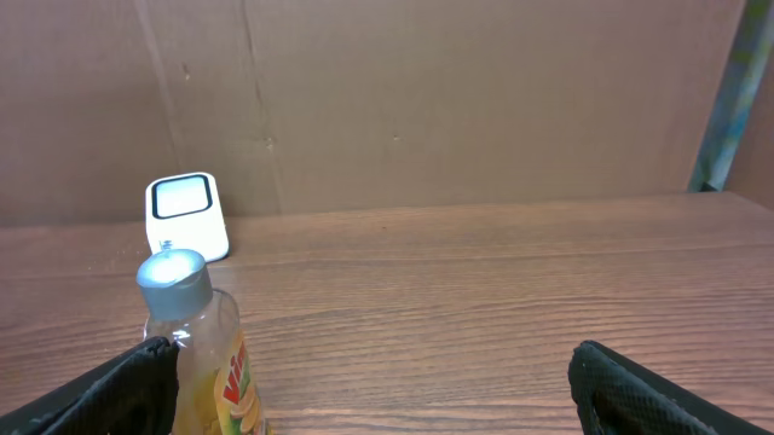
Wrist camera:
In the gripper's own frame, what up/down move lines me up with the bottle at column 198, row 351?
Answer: Down 2.6 in.
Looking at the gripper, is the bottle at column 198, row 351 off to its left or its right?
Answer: Left.
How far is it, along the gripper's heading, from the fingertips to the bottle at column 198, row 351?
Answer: About 2.8 in.
